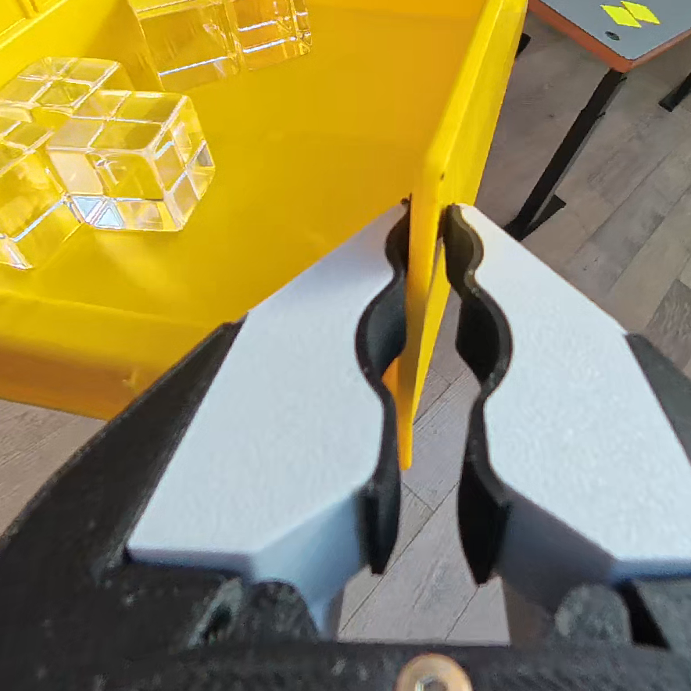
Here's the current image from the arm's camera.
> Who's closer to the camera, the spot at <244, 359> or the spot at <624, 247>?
the spot at <244, 359>
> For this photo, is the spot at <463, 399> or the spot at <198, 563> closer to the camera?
the spot at <198, 563>
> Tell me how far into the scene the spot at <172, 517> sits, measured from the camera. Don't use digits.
seven centimetres
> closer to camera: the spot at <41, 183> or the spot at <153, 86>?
the spot at <41, 183>
